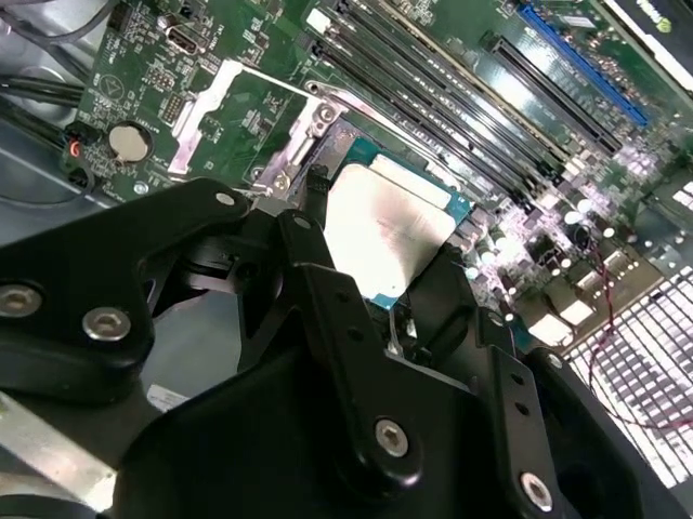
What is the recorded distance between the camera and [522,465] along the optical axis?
0.225ft

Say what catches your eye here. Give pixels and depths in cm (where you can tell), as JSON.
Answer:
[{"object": "cpu", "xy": [386, 226], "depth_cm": 14.3}, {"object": "load plate", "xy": [216, 109]}]

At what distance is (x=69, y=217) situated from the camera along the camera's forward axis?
0.224 metres

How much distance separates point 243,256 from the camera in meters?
0.103

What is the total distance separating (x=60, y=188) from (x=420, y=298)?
0.685ft

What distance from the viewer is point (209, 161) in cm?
23.7

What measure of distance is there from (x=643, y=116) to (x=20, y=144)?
1.092 feet

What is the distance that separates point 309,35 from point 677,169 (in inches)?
8.34

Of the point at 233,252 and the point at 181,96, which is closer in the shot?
the point at 233,252

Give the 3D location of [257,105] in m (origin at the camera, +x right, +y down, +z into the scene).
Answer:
(-0.045, -0.078, 0.221)

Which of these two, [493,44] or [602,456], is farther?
[493,44]

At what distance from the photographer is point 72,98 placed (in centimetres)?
22.9

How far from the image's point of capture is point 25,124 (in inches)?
9.56

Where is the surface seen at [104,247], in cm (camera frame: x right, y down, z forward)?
(-4.2, -0.2, 7.4)

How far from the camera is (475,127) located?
8.79 inches

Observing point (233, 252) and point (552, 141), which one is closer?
point (233, 252)

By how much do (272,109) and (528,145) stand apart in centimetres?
13.7

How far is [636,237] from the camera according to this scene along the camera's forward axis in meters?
0.250
